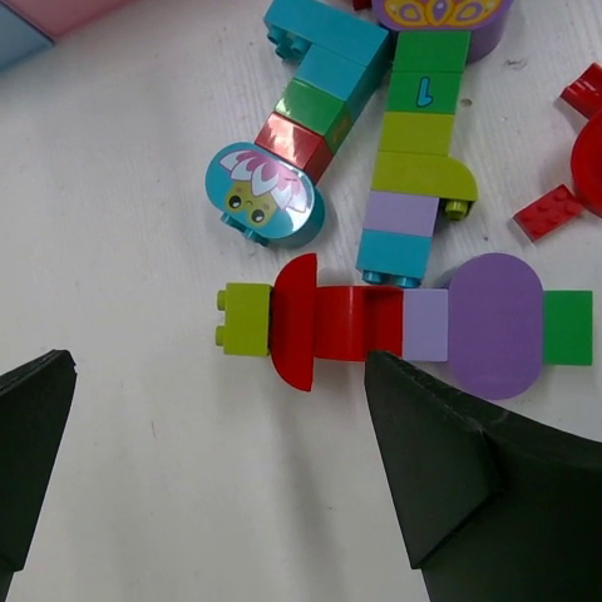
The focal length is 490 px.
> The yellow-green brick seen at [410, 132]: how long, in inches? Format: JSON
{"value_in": 1.2}
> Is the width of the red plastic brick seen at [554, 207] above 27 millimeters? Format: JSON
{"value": false}
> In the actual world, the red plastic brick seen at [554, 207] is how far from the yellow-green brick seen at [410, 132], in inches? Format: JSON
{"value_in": 3.0}
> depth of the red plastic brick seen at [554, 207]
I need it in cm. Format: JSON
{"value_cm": 22.6}
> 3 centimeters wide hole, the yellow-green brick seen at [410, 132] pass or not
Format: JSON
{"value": true}
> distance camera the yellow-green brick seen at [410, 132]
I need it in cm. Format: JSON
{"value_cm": 22.9}
